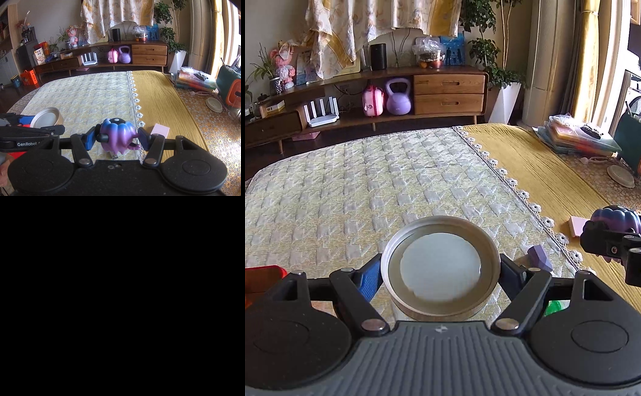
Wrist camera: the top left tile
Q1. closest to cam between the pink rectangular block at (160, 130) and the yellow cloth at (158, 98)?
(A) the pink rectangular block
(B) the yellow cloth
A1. A

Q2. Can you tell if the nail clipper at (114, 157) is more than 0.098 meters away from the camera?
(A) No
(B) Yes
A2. B

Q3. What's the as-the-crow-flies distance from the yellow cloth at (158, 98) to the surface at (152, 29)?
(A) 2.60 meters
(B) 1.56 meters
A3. B

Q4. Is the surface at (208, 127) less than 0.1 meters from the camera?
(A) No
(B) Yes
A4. A

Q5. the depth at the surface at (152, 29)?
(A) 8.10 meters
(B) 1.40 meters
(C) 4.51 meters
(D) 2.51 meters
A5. B

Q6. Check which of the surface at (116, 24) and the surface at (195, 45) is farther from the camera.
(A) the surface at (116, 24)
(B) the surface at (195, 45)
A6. A

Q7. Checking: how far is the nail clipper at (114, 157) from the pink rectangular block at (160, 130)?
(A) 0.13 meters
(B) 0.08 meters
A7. A

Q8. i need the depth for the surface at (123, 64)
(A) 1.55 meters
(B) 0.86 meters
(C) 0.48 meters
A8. A

